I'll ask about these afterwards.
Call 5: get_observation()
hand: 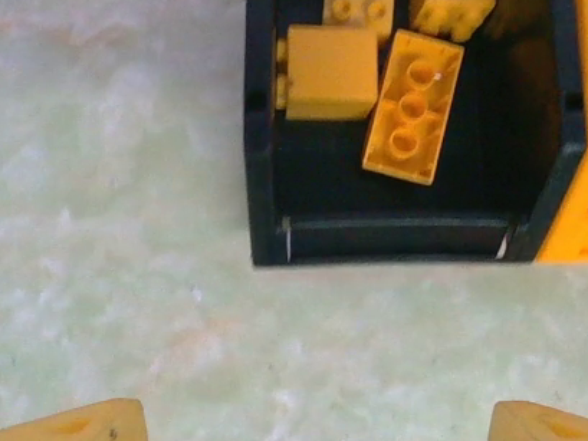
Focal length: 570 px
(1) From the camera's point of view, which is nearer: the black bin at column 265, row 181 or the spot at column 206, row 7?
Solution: The black bin at column 265, row 181, it seems.
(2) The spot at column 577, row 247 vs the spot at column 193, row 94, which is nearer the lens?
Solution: It looks like the spot at column 577, row 247 is nearer.
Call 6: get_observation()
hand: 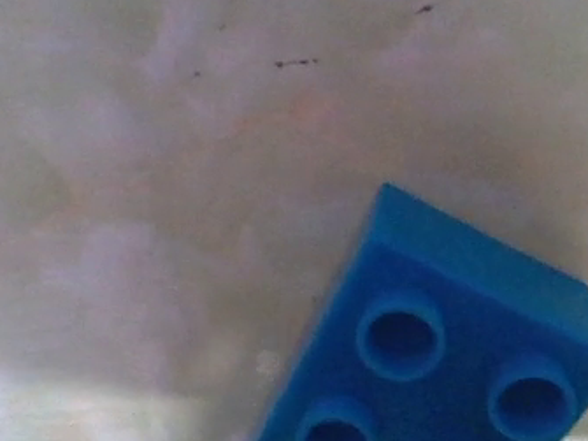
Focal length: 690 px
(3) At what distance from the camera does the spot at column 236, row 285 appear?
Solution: It's 4.0in away.
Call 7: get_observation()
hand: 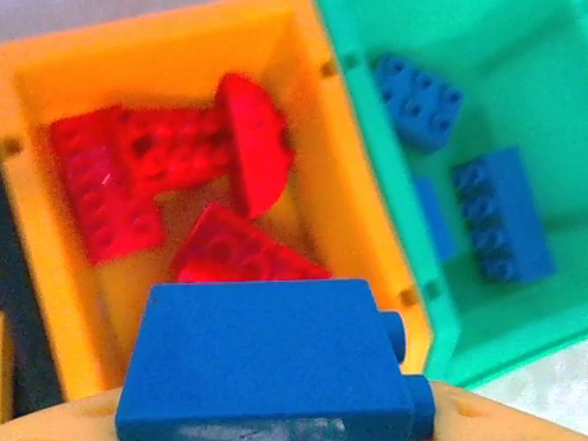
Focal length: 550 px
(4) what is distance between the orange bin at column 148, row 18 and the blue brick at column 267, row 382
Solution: Around 6.0in, point to point.
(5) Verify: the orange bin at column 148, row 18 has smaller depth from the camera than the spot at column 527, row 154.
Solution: yes
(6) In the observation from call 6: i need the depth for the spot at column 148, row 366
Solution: Roughly 4.3in from the viewpoint.
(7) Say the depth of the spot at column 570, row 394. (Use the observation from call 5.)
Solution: 10.4in, roughly.
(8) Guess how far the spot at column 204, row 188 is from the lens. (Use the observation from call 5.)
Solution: Roughly 10.5in.
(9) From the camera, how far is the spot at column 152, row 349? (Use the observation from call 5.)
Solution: I'd estimate 10.2in.
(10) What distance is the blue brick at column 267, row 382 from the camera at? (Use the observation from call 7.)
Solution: 2.9in.
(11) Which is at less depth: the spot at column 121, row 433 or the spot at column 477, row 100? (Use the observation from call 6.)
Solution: The spot at column 477, row 100, I think.
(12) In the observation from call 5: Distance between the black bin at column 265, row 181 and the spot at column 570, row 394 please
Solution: Close to 7.2in.
